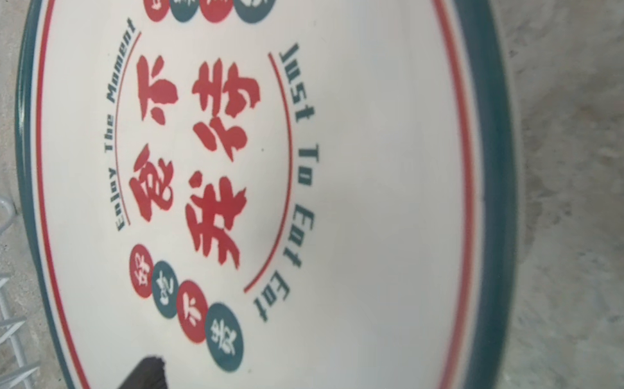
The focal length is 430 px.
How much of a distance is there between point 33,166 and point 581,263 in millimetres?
209

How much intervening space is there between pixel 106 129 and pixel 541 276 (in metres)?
0.152

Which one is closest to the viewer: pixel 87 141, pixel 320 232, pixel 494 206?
pixel 494 206

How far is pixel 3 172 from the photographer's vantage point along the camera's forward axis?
0.276m

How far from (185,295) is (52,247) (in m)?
0.085

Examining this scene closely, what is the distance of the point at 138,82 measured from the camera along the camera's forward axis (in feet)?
0.485

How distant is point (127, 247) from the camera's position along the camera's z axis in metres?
0.162

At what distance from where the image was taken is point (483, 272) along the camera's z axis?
79 mm

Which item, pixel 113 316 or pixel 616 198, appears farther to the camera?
pixel 113 316

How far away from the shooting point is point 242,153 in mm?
123

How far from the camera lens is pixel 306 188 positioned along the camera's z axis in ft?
0.361

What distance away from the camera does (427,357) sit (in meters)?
0.088

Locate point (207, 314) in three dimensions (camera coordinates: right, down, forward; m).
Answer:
(-0.033, 0.034, 0.138)

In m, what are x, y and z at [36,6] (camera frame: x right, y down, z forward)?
(-0.119, -0.076, 0.171)

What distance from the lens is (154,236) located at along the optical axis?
153mm

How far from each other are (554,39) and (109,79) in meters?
0.147

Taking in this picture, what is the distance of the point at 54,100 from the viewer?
175 mm

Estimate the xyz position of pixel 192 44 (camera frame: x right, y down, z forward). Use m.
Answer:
(-0.038, -0.044, 0.129)

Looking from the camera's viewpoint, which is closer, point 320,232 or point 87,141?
point 320,232

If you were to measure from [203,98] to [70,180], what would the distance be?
8.7cm

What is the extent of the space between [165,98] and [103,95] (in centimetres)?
3.7

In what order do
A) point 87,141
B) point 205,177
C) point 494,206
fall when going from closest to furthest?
1. point 494,206
2. point 205,177
3. point 87,141

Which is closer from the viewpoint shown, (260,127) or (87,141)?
(260,127)
